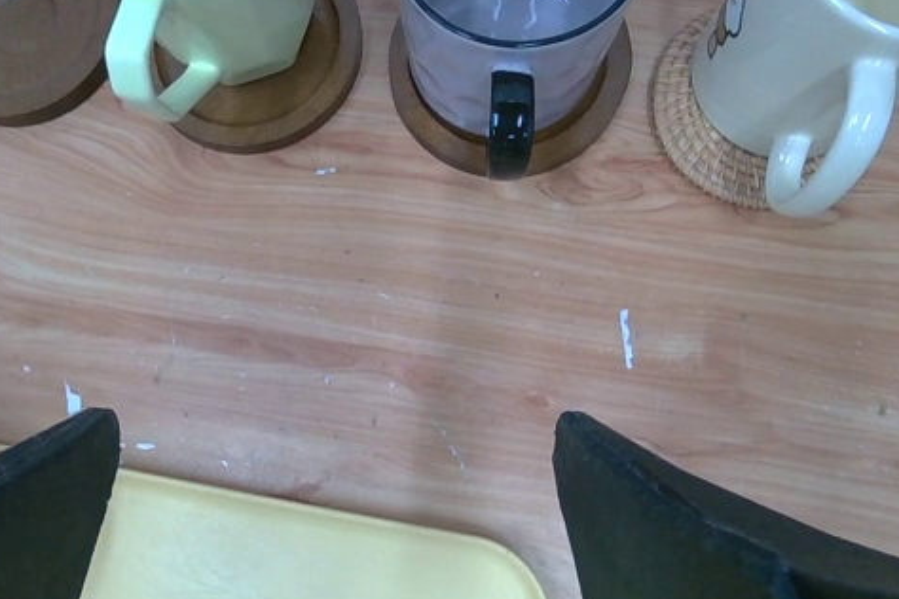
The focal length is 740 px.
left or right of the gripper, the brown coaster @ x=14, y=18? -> Left
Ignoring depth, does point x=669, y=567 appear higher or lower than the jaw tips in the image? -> Lower
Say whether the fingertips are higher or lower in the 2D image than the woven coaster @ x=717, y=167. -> Lower
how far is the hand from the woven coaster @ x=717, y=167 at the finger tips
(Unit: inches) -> 10.0 in
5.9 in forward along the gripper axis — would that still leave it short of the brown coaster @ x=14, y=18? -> Yes
